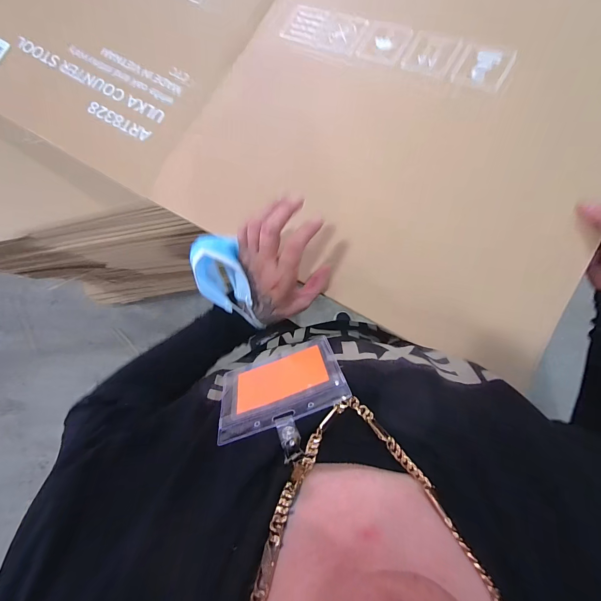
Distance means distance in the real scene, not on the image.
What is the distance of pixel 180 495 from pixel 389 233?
1.370ft

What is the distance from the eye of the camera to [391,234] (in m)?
0.47

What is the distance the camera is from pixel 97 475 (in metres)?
0.21

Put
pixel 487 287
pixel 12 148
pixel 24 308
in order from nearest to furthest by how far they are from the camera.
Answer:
pixel 487 287 → pixel 12 148 → pixel 24 308

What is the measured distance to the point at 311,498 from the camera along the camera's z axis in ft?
0.62

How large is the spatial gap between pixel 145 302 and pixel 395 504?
150.1 cm

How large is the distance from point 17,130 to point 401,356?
0.91 m

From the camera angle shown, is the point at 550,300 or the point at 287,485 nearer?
the point at 287,485

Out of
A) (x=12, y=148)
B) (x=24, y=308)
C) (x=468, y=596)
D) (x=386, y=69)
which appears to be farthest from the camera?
(x=24, y=308)

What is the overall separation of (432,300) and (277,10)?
55.2 centimetres

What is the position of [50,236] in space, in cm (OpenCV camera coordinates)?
(-55.2, -14.0, 68.3)

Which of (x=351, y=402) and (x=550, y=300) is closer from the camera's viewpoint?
(x=351, y=402)

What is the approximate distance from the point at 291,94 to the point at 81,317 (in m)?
1.63

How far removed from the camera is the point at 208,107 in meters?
0.52

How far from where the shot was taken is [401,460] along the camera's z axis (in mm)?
198

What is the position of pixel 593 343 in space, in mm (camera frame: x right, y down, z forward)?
(333, 49, 353)

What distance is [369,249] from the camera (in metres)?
0.49

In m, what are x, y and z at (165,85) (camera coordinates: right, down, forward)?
(-0.228, -0.363, 0.524)

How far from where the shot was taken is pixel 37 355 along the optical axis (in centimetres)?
162.0

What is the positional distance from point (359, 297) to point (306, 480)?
0.34 meters

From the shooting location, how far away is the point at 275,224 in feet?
1.01

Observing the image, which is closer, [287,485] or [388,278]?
[287,485]

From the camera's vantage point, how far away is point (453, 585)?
15.1cm
